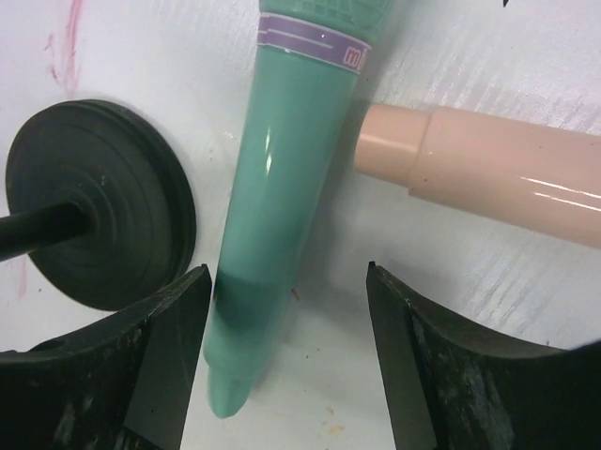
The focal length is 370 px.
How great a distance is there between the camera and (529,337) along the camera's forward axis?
0.478 feet

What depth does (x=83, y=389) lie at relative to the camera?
0.208 feet

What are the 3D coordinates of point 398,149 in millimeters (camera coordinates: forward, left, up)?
(116, -30, 24)

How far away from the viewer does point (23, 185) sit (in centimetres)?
18.9

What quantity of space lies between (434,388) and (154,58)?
168 millimetres

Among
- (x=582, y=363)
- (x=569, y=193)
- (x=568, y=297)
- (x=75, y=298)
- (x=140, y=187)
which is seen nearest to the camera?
(x=582, y=363)

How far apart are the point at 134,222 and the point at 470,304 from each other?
0.504 ft

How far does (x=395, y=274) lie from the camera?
15.6 cm

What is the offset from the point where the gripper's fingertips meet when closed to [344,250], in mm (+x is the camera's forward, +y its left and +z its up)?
(11, -24, 9)

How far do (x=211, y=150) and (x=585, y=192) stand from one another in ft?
0.46

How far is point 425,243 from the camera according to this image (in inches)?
5.84

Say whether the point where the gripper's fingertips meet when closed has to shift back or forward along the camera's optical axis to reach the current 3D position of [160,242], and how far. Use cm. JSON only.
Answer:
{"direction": "forward", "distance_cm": 2.5}

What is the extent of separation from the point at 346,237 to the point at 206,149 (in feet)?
0.25

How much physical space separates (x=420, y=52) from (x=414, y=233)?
0.223 feet

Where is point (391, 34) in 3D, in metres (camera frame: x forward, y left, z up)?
(0.133, -0.032, 0.070)

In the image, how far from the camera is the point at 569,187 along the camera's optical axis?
0.10 m

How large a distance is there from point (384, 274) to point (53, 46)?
0.19 meters

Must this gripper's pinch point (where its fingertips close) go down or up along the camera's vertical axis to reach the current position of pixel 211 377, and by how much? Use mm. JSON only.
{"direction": "down", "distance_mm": 49}

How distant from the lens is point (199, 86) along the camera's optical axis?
16.1cm

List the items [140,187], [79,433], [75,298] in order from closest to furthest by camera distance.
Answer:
[79,433] → [140,187] → [75,298]

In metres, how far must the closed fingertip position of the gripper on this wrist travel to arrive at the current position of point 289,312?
0.04

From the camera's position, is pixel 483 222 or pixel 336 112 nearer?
pixel 336 112

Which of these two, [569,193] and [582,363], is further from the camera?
[569,193]

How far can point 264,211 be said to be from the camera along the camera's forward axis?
0.13 m

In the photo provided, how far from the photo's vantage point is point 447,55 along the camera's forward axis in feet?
0.42

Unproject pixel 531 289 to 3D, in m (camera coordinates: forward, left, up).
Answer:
(0.141, -0.088, -0.024)

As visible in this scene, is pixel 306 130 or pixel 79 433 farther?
pixel 306 130
